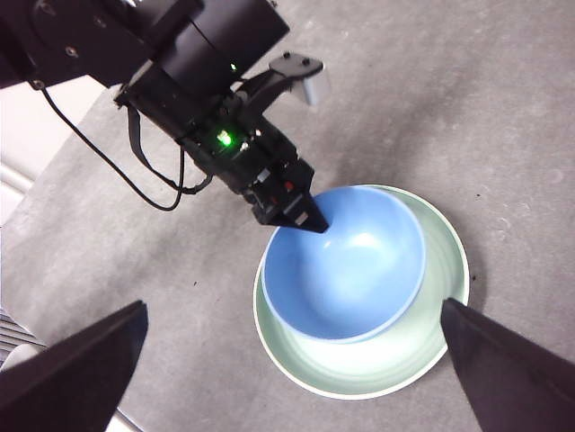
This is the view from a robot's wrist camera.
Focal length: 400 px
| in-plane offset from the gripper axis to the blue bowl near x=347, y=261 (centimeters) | right: 4.8, then down: 10.3 |
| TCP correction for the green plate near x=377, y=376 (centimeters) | right: 6.8, then down: 17.6 |
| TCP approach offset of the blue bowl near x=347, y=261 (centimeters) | 22.9 |
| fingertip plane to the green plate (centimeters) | 16.2 |
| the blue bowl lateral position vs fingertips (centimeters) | right: 4.8 |
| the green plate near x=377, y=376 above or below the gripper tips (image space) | below |
